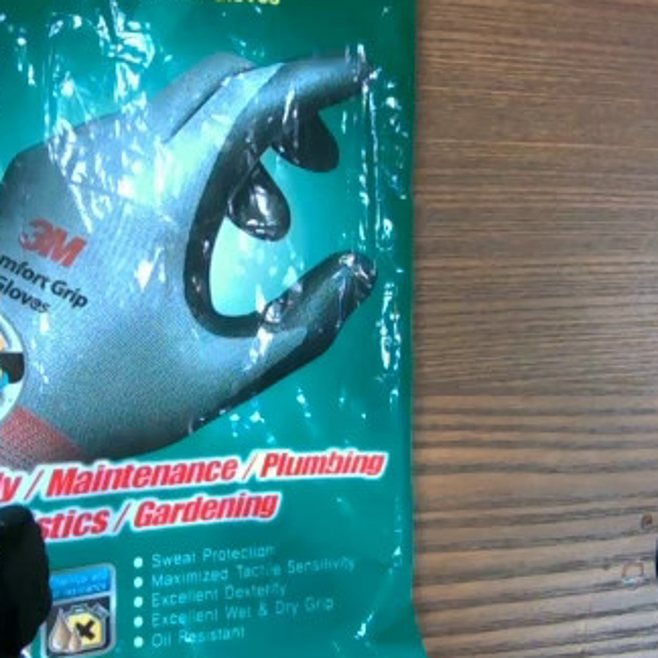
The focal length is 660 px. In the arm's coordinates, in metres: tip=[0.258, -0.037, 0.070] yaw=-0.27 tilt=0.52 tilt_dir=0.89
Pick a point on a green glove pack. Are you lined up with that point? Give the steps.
Green glove pack: at (133, 100)
Where the gripper would land: (296, 447)
Offset right in the image ≈ -0.039 m
Offset up in the image ≈ 0.082 m
Image right, in the arm's axes = (cos(yaw), sin(yaw)) = (cos(-0.27), sin(-0.27)) = (0.964, -0.267)
Image up, in the arm's axes = (-sin(yaw), cos(yaw)) = (0.267, 0.964)
Move = offset right * image right + offset up * image up = -0.039 * (0.964, -0.267) + 0.082 * (0.267, 0.964) = (-0.016, 0.089) m
Target = tip + move = (0.258, -0.037) + (-0.016, 0.089) = (0.242, 0.052) m
Length of the move = sqrt((-0.016)^2 + 0.089^2) = 0.090 m
Lined up (within 0.02 m)? 0.090 >= 0.02, so no
